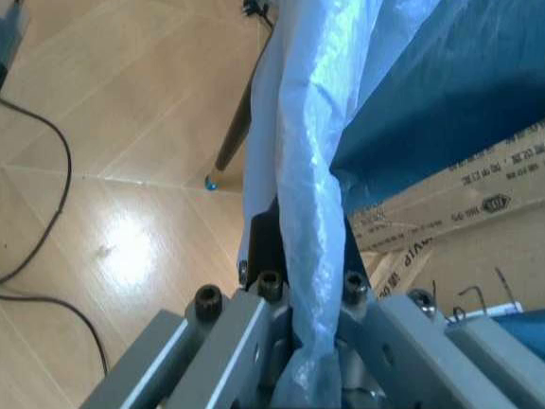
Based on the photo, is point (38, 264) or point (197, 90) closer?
point (38, 264)

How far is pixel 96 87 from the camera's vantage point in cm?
77.6

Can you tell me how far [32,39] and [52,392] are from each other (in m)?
0.63

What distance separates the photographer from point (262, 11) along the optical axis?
3.116 feet

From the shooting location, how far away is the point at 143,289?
0.74 meters

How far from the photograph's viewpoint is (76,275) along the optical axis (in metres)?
0.70

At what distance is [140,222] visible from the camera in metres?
0.76

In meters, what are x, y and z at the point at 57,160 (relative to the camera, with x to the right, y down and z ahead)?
(-0.511, -0.079, 0.722)

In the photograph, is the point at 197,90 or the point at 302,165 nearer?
the point at 302,165

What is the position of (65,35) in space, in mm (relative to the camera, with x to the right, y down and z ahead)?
(-525, -322, 772)

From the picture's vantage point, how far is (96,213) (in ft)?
2.40

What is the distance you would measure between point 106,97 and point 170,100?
15.8 cm

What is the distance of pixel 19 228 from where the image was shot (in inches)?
26.67

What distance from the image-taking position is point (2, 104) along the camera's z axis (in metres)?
0.70

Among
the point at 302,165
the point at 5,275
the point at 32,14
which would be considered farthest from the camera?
the point at 32,14

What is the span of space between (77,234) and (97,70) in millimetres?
319

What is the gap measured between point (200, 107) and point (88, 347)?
20.60 inches

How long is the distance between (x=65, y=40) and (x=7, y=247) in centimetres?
40.1

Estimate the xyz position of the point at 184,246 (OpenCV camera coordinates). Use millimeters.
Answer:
(-223, 81, 787)

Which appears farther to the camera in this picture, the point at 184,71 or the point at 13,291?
the point at 184,71

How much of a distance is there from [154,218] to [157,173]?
8.8cm

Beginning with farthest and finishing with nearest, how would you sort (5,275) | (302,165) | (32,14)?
(32,14)
(5,275)
(302,165)

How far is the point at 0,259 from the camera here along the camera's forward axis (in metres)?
0.66
